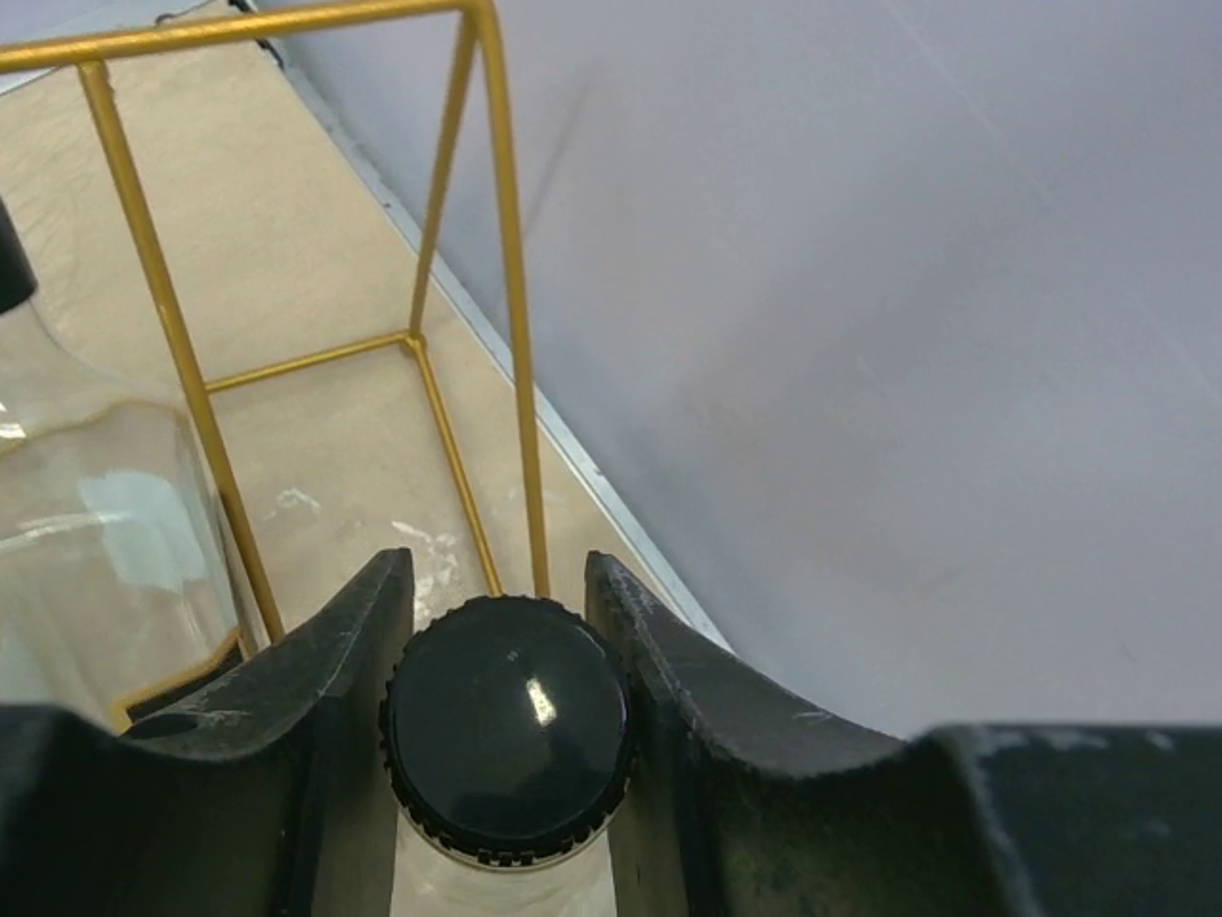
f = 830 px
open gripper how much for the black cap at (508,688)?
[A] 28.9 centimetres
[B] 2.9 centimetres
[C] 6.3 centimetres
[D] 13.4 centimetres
[B]
